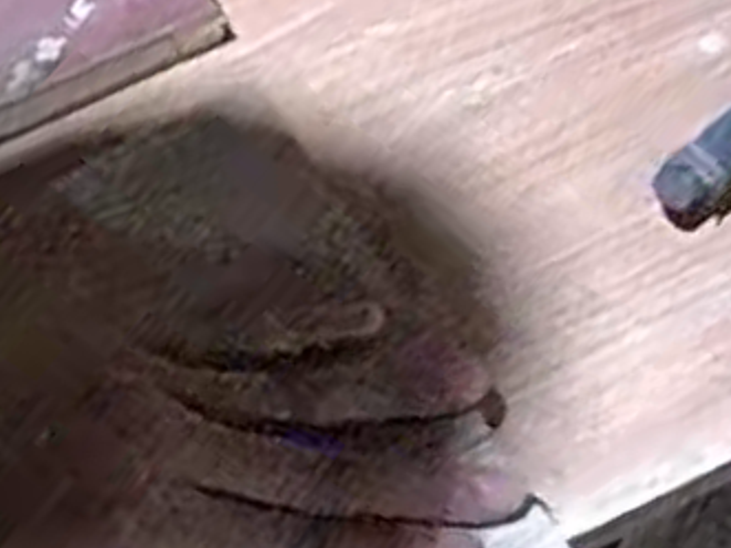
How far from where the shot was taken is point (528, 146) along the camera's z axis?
18.43 inches

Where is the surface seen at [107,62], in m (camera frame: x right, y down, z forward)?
(-0.086, -0.071, 0.493)

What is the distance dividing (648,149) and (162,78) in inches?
6.51

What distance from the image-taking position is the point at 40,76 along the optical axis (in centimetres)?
49.2

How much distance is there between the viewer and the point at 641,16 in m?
0.49

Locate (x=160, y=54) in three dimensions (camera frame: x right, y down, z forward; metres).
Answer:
(-0.069, -0.075, 0.497)

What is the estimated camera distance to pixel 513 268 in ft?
1.45

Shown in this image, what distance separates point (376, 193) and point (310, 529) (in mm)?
123

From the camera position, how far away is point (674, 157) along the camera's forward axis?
0.44m

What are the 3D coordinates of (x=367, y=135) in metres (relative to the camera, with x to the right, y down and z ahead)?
(0.001, -0.046, 0.479)

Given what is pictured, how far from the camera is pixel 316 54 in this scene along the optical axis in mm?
495

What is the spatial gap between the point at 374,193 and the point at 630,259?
85 millimetres

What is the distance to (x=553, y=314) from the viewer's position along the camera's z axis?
0.43 meters

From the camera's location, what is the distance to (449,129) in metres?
0.48

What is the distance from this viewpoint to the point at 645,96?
469 mm
